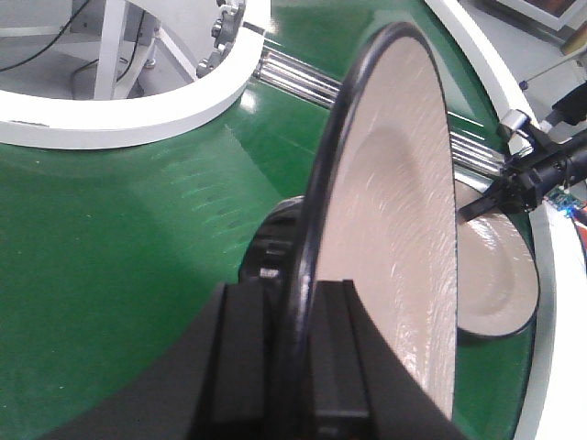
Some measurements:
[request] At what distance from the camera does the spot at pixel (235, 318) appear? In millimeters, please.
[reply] 94 millimeters.
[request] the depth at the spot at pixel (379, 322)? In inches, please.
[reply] 8.5 inches.
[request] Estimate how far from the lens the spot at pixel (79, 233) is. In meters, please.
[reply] 0.424 meters.
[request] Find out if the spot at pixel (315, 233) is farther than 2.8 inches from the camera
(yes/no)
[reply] Yes.
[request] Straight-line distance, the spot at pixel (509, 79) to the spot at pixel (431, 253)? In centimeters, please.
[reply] 80.7 centimeters.
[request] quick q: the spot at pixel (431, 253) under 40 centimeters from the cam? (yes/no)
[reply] Yes.
